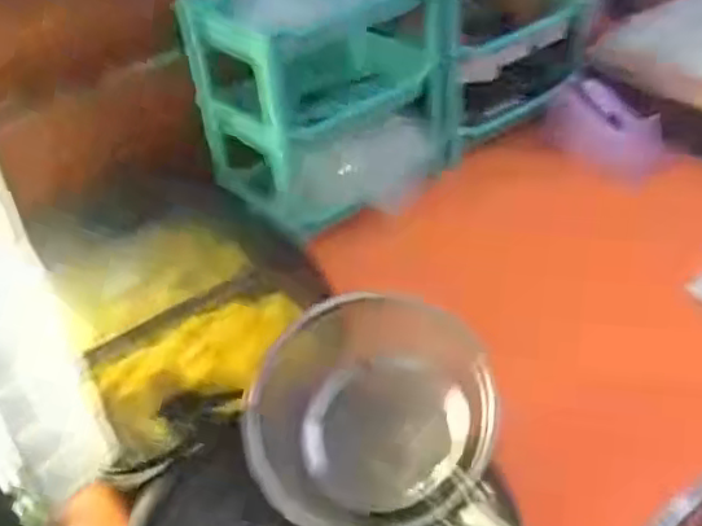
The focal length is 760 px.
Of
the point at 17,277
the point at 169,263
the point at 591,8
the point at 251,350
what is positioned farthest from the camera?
the point at 591,8

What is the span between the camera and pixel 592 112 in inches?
42.69

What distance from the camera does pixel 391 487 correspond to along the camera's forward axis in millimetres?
693

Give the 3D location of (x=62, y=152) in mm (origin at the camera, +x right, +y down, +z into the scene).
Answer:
(-358, -138, 950)

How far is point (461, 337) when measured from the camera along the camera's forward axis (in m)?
0.761

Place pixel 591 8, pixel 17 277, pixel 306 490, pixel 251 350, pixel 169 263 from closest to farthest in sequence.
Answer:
1. pixel 17 277
2. pixel 306 490
3. pixel 251 350
4. pixel 169 263
5. pixel 591 8

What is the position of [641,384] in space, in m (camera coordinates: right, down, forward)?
(0.330, 0.138, 0.868)

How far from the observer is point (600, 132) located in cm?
107.1

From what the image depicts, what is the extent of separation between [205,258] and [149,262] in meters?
0.073

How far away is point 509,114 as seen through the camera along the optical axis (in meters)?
1.213

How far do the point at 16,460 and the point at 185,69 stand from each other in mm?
626

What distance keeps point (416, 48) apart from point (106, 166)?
449 millimetres

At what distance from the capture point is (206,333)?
2.942 feet

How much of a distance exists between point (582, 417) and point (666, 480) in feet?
0.363

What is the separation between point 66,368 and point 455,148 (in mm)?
765

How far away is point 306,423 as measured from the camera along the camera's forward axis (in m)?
0.755

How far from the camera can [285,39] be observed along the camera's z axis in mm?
933

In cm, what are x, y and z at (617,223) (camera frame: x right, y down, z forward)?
(32.9, -4.9, 94.3)

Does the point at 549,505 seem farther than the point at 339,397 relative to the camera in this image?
Yes

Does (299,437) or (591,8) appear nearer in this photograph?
(299,437)

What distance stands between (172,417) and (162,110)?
16.50 inches

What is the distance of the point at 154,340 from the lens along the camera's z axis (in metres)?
0.889

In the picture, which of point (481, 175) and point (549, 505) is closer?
point (549, 505)
